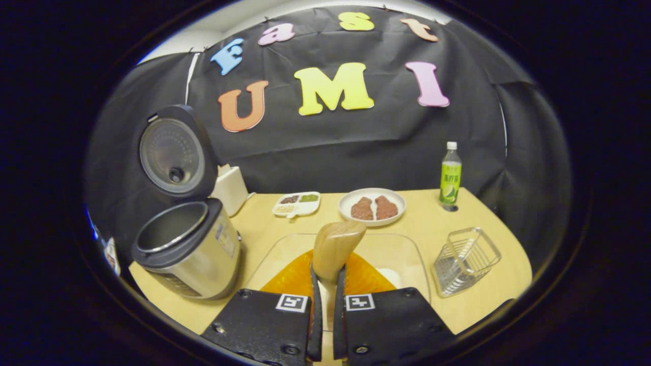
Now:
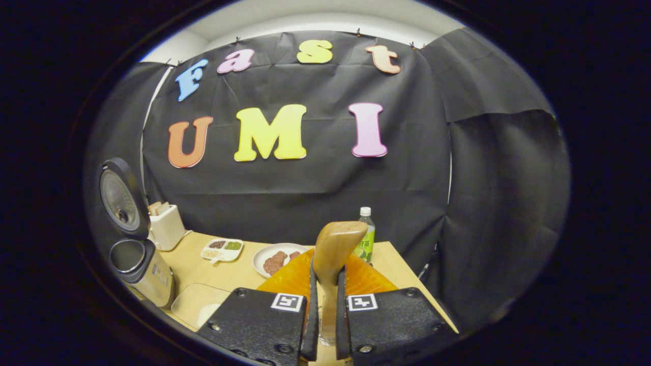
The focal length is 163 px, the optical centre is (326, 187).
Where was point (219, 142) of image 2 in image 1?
[280, 100]
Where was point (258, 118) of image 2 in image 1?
[318, 76]
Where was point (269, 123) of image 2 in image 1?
[331, 79]
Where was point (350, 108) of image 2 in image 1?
[407, 65]
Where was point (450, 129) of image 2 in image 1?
[496, 90]
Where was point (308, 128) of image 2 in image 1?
[371, 82]
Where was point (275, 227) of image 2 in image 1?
[347, 180]
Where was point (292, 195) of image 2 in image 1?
[365, 145]
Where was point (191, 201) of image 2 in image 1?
[252, 162]
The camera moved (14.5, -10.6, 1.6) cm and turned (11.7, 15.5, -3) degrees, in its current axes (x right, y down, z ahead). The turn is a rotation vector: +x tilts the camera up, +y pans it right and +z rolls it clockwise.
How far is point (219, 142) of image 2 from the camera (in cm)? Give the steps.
Match in image 1: (280, 100)
Lens distortion: too large to triangulate
Depth ≈ 65.1 cm
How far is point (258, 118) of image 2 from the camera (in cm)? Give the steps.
Match in image 1: (318, 76)
Lens distortion: too large to triangulate
Depth ≈ 68.5 cm
